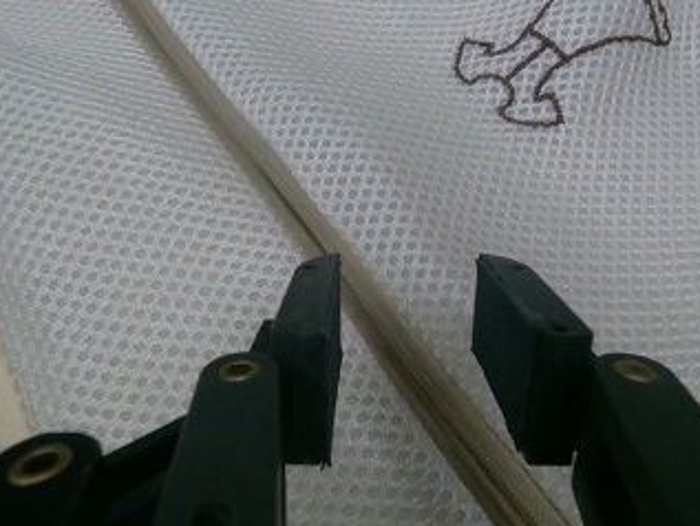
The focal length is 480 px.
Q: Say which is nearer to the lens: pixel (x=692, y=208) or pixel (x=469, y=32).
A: pixel (x=692, y=208)
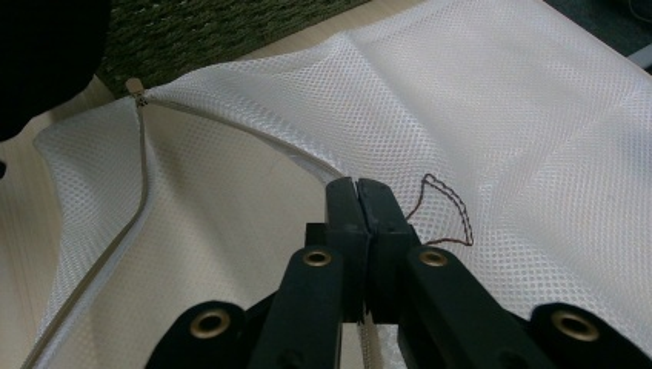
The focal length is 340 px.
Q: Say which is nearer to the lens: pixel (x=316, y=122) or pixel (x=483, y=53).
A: pixel (x=316, y=122)
